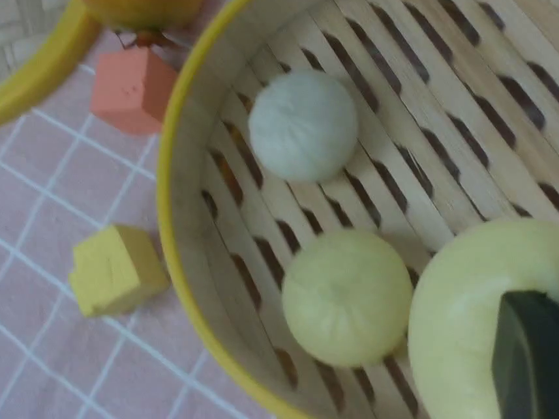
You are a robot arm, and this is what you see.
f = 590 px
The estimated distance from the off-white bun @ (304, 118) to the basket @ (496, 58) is ten centimetres.
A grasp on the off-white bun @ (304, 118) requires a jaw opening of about five centimetres.
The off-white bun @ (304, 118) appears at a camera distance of twenty-eight centimetres.
